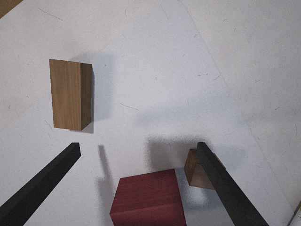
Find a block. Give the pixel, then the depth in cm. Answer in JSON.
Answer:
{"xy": [197, 172], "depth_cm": 14.5}

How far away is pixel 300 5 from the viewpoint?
5.08 inches

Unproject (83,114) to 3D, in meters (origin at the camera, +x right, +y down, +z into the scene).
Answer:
(-0.065, 0.001, 0.140)

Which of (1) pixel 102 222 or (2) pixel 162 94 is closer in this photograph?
(2) pixel 162 94

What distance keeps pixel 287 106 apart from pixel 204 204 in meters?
0.155

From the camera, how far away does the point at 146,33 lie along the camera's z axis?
0.136 m

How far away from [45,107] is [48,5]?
3.88 inches

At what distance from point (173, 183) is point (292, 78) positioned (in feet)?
0.539

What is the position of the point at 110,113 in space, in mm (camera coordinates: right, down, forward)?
(-44, 1, 159)

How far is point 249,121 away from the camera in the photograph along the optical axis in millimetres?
161

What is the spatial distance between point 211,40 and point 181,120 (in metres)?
0.084

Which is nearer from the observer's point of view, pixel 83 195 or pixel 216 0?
pixel 216 0

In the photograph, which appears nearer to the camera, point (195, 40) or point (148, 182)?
point (195, 40)

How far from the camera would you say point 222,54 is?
141 mm

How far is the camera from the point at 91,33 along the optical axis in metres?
0.138

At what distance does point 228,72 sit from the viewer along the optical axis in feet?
0.479

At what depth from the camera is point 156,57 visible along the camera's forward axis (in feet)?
0.466

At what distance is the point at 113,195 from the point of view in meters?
0.191
